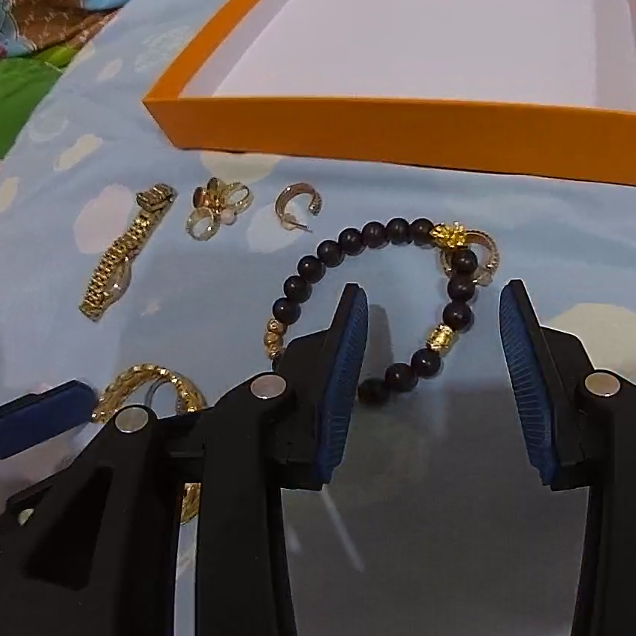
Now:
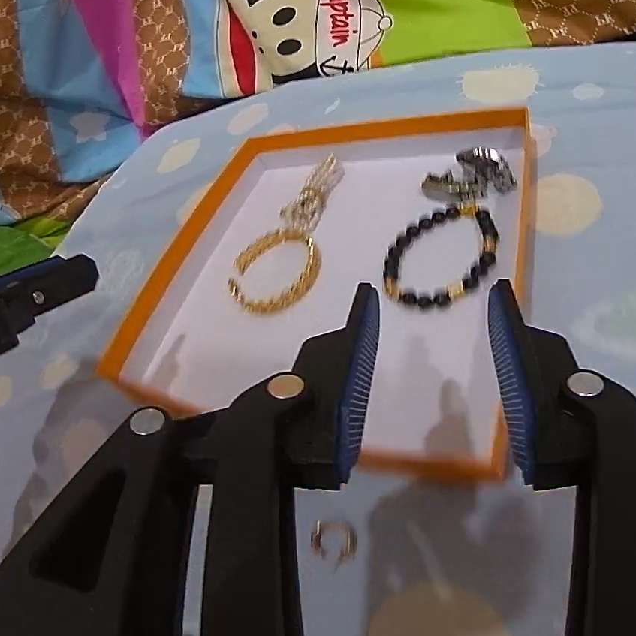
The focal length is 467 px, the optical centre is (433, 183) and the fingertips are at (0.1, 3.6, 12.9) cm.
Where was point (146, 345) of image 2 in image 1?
[213, 70]
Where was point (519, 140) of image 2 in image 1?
out of view
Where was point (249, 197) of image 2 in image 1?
out of view
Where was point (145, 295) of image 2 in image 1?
[209, 28]
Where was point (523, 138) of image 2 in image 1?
out of view
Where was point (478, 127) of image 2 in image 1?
out of view
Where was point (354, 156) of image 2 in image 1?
out of view
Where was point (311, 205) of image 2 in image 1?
out of view
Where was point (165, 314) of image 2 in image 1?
[232, 50]
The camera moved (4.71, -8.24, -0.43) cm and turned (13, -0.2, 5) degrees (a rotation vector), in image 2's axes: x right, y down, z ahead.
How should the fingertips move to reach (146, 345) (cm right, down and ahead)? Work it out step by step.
Same point in image 1: (213, 70)
Lens distortion: too large to triangulate
Depth by eye: about 21.9 cm
Right of the camera: about -16.4 cm
Down from the camera: about 9.2 cm
Offset = (right, down, depth) - fingertips = (-16.4, 9.2, 21.9) - (0.1, 3.6, 12.9) = (-16.5, 5.6, 9.0) cm
Between the fingers? no
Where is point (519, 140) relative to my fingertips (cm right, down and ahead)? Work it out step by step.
Same point in image 1: out of view, so can't triangulate
Depth by eye: about 28.1 cm
Right of the camera = (x - centre x) * depth / focal length = (519 - 433) * 28.1 / 467 = 5.2 cm
Down from the camera = (y - centre y) * depth / focal length = (140 - 183) * 28.1 / 467 = -2.6 cm
Offset = (right, down, depth) - fingertips = (5.2, -2.6, 28.1) - (0.1, 3.6, 12.9) = (5.1, -6.2, 15.2) cm
Between the fingers? no
